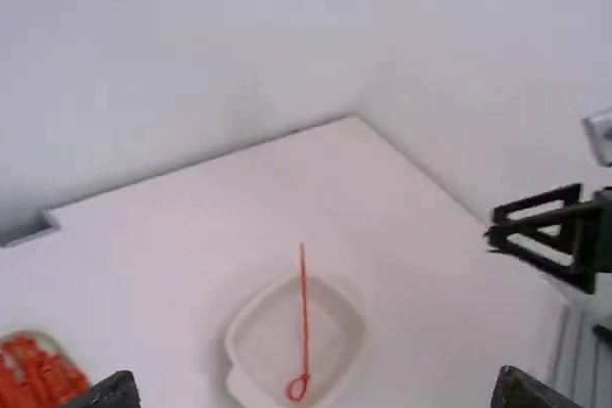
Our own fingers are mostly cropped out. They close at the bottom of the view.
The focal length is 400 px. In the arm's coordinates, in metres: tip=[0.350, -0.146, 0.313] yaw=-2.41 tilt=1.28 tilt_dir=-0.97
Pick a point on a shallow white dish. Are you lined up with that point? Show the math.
Shallow white dish: pixel (263, 341)
Where the gripper would land, going straight down: below the image
Error right in the image ≈ 0.073 m
Error up in the image ≈ 0.229 m
Image right, in the arm's axes = (cos(yaw), sin(yaw)) = (cos(-2.41), sin(-2.41)) = (-0.744, -0.668)
Image up, in the arm's axes = (-sin(yaw), cos(yaw)) = (0.668, -0.744)
Move = error right * image right + error up * image up = 0.073 * (-0.744, -0.668) + 0.229 * (0.668, -0.744) = (0.099, -0.219) m
New position = tip + move = (0.350, -0.146) + (0.099, -0.219) = (0.449, -0.365) m
Length of the move = sqrt(0.099^2 + (-0.219)^2) = 0.240 m
Lined up (within 0.02 m)? 0.240 >= 0.02, so no
